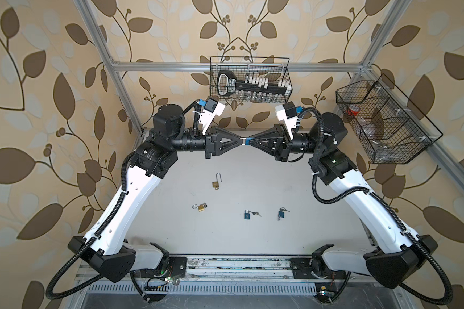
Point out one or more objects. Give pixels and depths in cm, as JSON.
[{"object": "black socket tool set", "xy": [255, 91], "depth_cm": 87.4}, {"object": "small brass padlock", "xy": [201, 208], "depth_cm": 90.4}, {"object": "open brass padlock", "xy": [215, 184], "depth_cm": 98.2}]
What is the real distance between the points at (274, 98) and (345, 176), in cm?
52.3
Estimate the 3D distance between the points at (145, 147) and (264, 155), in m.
0.312
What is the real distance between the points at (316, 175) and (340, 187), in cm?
5.9
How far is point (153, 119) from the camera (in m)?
0.431
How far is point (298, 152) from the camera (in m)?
0.535
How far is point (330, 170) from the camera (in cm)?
47.8
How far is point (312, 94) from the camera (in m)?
1.071
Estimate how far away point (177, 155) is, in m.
0.478
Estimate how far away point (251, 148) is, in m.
0.541
